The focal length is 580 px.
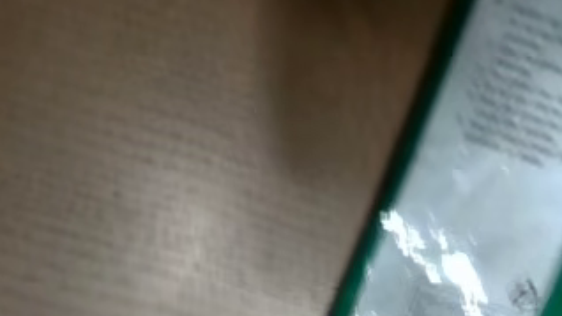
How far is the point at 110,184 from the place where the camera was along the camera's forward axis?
0.18 meters

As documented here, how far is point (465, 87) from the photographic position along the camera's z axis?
154mm

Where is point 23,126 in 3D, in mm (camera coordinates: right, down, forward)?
(-74, -9, 175)

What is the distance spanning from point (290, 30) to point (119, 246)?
0.08 m

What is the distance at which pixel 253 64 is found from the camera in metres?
0.17

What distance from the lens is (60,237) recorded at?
0.18 m

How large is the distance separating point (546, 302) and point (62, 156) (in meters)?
0.15

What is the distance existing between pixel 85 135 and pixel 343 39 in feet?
0.26

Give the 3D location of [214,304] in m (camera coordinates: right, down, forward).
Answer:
(-0.020, 0.046, 0.186)

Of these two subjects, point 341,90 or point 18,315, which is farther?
point 18,315

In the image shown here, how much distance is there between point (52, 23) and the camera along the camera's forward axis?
0.17 metres

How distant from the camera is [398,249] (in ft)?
0.55

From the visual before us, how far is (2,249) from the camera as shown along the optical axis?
7.29 inches

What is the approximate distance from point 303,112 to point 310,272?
0.168 ft

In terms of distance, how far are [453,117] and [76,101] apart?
0.11m

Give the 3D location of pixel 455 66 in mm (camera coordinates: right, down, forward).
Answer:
(48, -25, 153)

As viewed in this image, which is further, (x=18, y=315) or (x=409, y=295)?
(x=18, y=315)

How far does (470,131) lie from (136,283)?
112 millimetres

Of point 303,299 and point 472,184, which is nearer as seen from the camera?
point 472,184

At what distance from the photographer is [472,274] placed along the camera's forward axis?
165mm

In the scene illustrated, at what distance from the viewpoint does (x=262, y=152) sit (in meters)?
0.17
